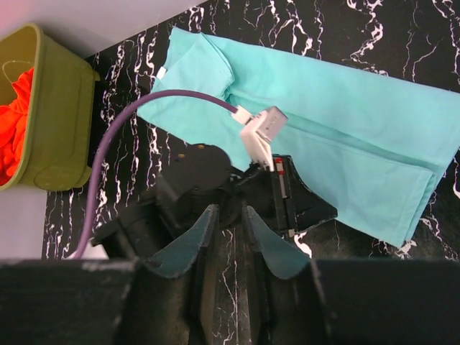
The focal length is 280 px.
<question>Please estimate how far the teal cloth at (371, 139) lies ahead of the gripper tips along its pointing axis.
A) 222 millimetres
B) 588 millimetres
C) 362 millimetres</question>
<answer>A</answer>
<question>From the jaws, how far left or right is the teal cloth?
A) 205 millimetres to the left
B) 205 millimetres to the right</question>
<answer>B</answer>
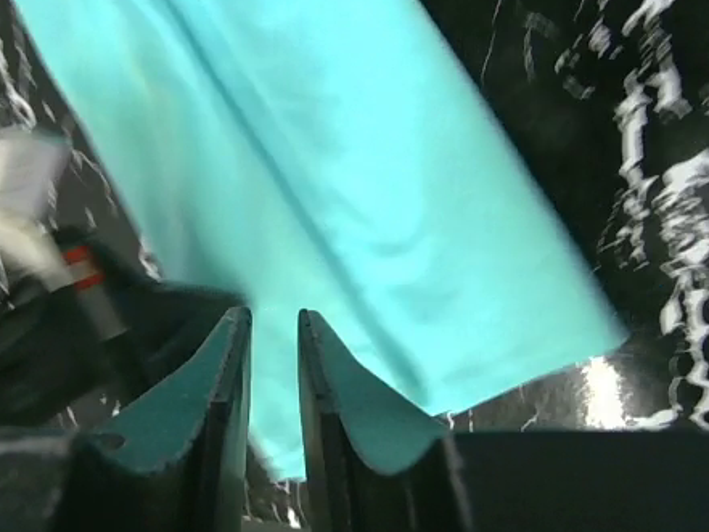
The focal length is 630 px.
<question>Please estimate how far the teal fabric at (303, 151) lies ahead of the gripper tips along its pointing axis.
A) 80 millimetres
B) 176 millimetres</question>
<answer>B</answer>
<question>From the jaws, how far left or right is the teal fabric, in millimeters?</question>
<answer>15 millimetres to the right</answer>
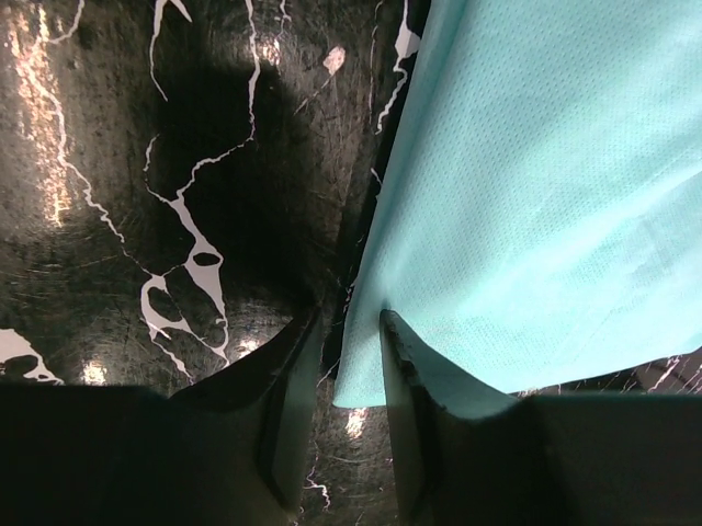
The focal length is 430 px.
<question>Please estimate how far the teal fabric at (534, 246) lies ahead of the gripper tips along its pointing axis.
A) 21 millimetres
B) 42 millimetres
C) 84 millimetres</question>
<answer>A</answer>
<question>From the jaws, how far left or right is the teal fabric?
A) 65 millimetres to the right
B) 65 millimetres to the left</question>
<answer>A</answer>
